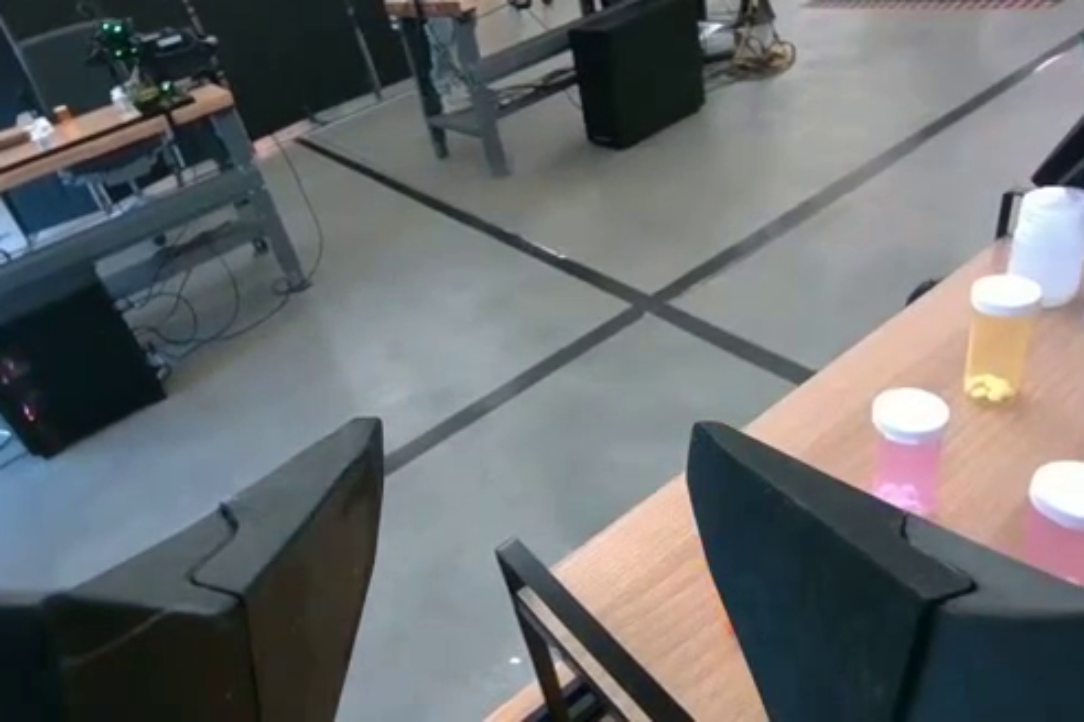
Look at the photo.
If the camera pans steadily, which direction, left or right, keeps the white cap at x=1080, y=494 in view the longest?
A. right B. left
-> A
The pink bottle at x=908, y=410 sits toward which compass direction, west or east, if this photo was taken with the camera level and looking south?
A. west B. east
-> A
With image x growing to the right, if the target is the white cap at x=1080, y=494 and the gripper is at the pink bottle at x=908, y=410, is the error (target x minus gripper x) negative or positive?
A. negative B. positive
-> B
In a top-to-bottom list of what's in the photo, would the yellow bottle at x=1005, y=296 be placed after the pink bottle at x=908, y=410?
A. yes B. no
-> B
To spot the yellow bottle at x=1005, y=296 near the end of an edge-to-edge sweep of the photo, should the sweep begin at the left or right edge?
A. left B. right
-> A
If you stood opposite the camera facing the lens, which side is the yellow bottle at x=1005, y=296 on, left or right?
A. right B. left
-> B
